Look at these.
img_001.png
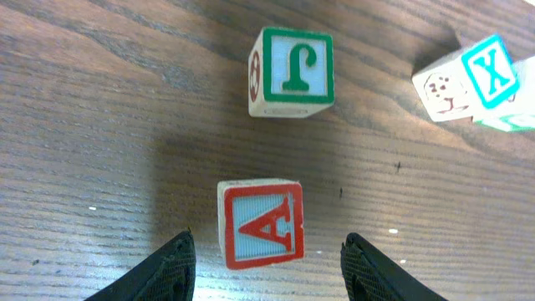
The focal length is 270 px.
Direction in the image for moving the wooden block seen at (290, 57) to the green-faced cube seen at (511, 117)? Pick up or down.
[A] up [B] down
B
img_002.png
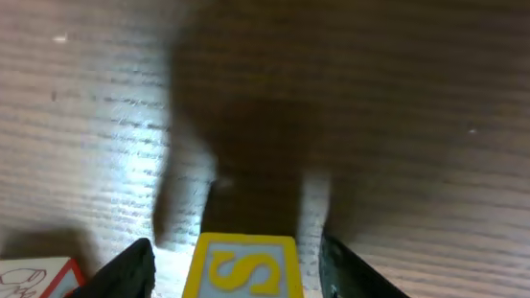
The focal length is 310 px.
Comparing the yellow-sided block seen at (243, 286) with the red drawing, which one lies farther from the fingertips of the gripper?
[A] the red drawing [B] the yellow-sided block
A
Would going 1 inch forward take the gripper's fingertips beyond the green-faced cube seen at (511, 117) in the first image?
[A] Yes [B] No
B
